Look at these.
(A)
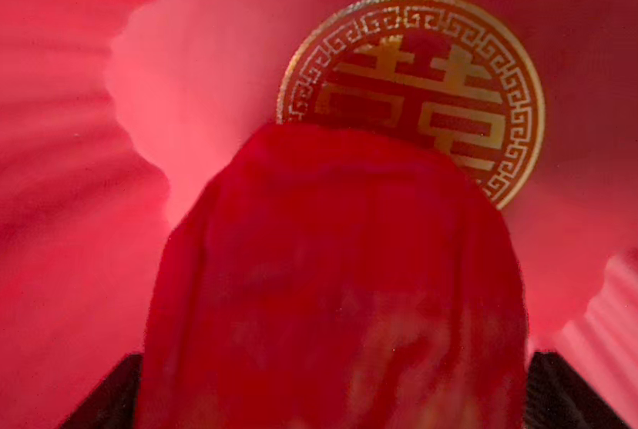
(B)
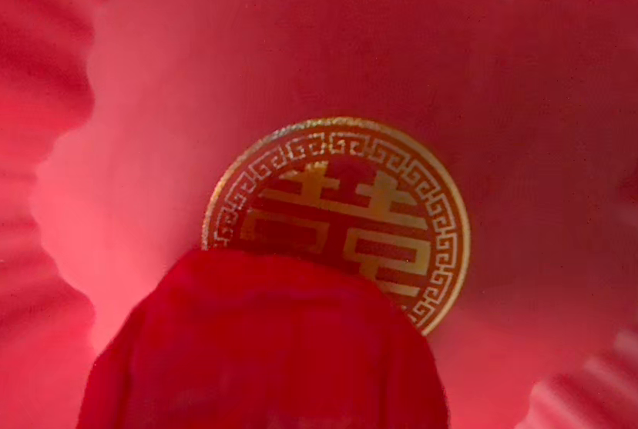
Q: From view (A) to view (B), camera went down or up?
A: up
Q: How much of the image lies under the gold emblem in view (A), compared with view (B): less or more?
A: more
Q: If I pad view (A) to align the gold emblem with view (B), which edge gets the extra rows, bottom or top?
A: top
